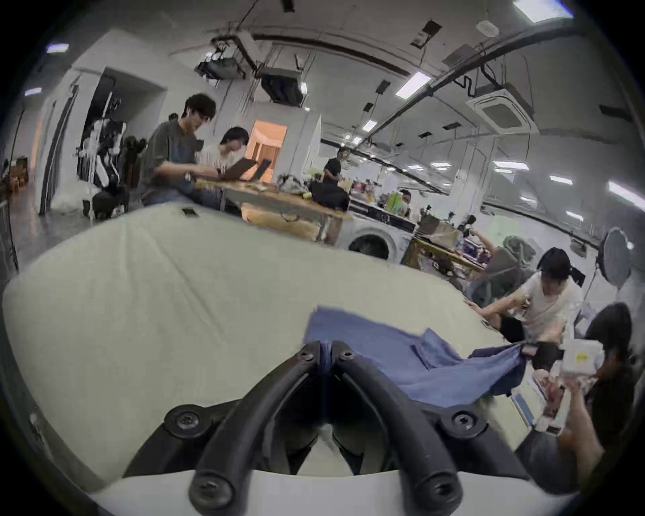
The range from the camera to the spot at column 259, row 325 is 14.3 in.
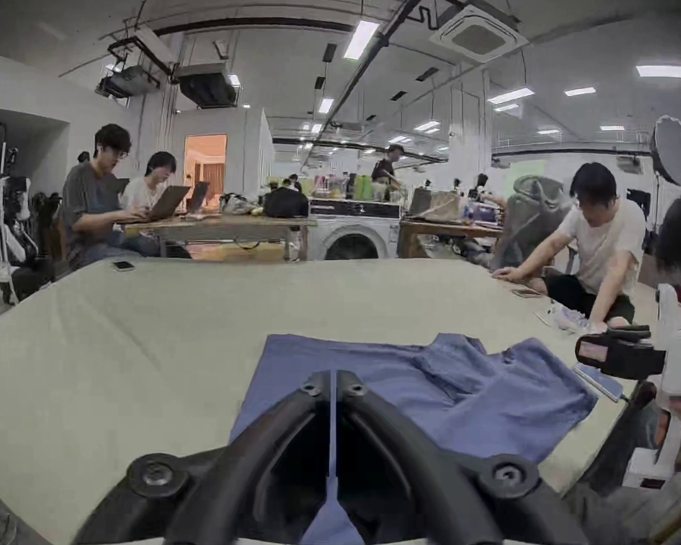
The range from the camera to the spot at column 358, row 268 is 42.9 in.
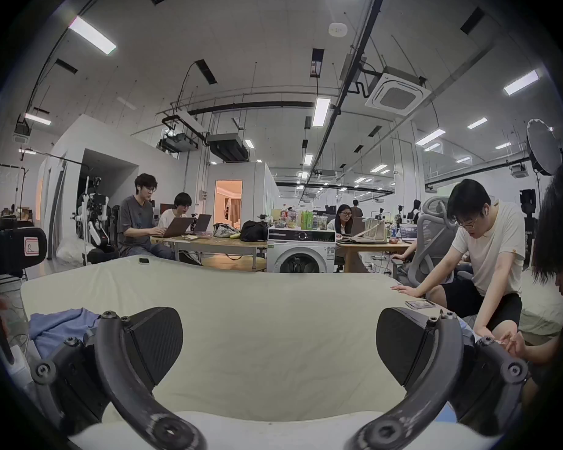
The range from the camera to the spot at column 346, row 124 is 238.6 in.
